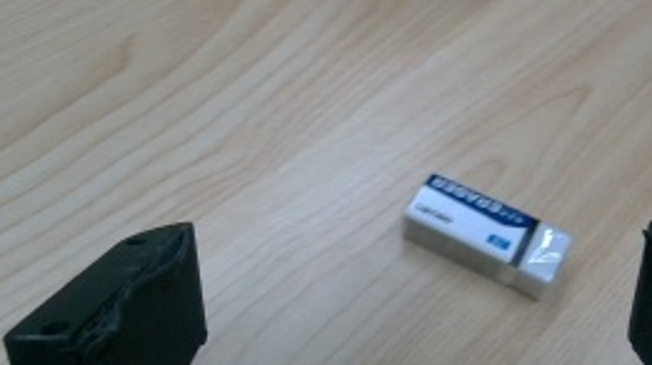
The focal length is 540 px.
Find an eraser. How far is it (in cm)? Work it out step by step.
Location: (480, 233)
Edge pixels: (413, 200), (558, 269)
Size in pixels = √((558 − 413)² + (269 − 200)²) = 161 px
Physical size ≈ 4.2 cm
Depth = focal length × physical size / size in pixels = 540 × 4.2 / 161 = 14.1 cm
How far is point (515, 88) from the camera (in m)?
0.189
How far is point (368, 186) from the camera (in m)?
0.165
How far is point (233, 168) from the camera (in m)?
0.167
